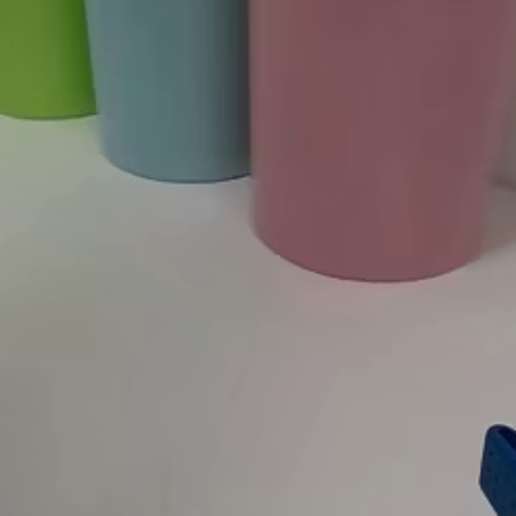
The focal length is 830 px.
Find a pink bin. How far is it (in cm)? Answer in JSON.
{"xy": [387, 24], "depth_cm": 40.7}
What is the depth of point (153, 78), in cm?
56.0
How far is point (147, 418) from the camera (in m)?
0.393
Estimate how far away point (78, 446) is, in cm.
37.9
